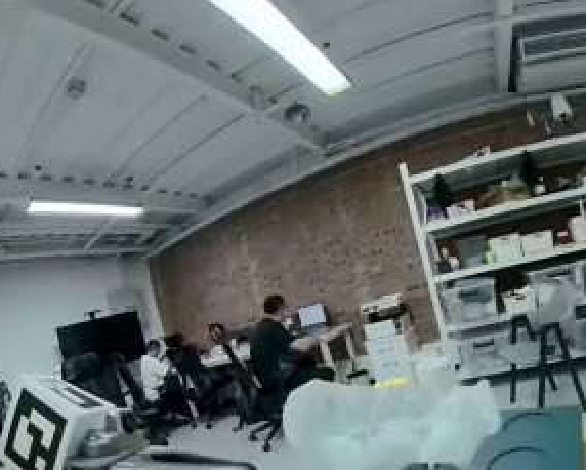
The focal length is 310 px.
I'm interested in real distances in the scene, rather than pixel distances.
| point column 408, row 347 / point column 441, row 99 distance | 8.7 feet |
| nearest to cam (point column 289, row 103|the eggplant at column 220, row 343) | no eggplant in view |
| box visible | 1 |
